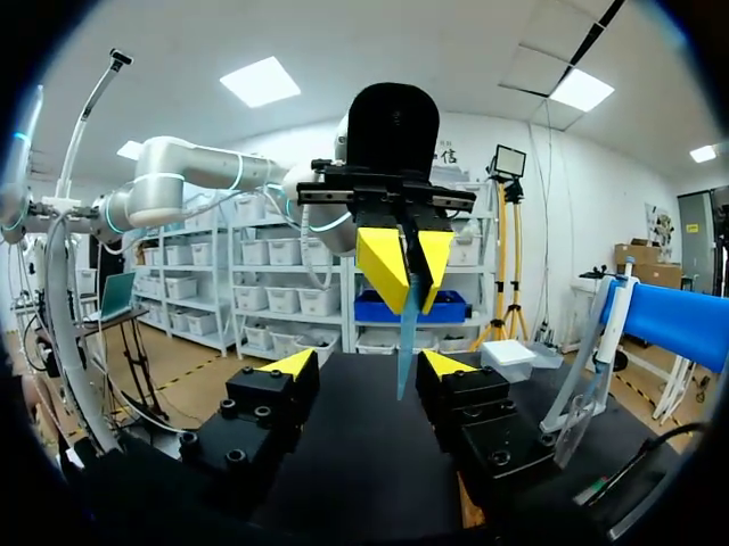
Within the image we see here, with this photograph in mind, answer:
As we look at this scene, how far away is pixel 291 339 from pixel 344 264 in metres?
0.816

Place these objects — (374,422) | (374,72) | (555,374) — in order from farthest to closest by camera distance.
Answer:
(374,72), (555,374), (374,422)

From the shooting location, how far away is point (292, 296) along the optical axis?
1.976 metres

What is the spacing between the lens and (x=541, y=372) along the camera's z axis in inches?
17.82

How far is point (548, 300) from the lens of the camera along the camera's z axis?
2.074 meters

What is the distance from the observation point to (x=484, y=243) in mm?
2015

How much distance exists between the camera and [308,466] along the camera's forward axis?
9.94 inches

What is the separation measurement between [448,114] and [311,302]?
2.404 m

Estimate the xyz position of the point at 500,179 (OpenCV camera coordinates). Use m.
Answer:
(0.957, -0.631, 1.489)

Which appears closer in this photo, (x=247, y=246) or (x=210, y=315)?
(x=247, y=246)

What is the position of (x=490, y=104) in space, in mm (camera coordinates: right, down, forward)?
(1271, -1698, 1868)

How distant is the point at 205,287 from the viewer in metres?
2.666

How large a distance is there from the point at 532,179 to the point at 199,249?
366.3cm

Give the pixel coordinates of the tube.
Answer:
[407,330]

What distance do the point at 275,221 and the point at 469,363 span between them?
187.4 centimetres

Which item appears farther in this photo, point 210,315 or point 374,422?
point 210,315

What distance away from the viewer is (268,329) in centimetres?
210.8

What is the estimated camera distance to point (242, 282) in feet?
8.357
